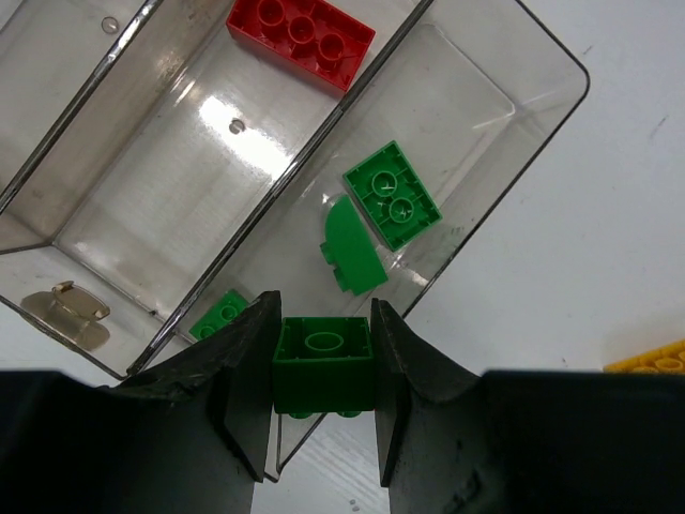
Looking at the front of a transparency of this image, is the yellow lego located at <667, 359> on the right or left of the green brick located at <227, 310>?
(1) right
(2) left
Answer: 1
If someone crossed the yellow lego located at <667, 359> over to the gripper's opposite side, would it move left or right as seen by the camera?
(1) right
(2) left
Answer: 2
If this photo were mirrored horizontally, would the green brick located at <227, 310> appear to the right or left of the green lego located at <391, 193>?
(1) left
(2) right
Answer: 2
